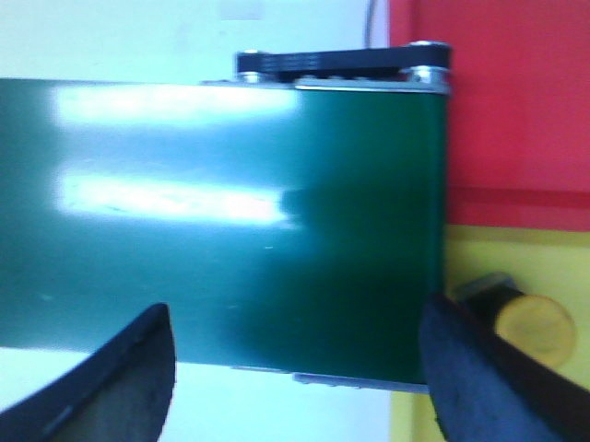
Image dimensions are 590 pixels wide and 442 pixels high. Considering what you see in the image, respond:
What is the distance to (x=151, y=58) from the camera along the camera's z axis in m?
0.31

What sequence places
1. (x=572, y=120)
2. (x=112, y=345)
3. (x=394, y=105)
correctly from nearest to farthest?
(x=112, y=345), (x=394, y=105), (x=572, y=120)

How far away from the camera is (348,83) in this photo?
0.24 metres

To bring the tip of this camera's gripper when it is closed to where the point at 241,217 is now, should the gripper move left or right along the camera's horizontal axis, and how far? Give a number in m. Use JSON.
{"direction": "left", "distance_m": 0.029}

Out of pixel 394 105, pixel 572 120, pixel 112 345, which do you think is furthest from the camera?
pixel 572 120

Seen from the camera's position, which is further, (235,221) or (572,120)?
(572,120)

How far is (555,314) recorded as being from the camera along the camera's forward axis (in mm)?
225

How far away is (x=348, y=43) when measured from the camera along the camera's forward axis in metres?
0.31

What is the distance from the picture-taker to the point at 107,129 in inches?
9.48

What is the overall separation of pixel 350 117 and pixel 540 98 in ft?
0.49

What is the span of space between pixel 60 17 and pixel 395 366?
31.3cm

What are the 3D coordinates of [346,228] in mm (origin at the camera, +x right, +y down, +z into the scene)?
(28, 10, 237)

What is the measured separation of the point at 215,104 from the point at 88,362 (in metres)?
0.18

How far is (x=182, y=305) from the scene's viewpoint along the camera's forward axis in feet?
0.79

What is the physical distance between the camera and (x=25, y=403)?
2.80 inches

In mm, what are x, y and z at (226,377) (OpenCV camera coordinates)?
(-45, 115, 315)

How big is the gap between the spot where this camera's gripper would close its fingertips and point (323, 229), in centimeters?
12.4

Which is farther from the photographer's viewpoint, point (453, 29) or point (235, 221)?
point (453, 29)

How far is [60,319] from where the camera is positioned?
0.24m

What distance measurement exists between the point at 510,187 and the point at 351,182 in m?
0.13

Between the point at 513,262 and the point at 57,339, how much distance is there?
280 mm

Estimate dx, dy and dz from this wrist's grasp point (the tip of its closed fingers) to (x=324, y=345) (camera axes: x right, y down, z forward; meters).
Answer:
(0.014, 0.039, 0.122)

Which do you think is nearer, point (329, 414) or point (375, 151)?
point (375, 151)

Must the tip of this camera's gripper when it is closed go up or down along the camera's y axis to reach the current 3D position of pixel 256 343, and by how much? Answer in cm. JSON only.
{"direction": "down", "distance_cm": 3.8}

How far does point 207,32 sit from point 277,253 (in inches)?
6.64

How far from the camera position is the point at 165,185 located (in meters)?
0.24

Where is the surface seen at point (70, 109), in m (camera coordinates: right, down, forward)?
(-0.117, -0.053, 0.241)
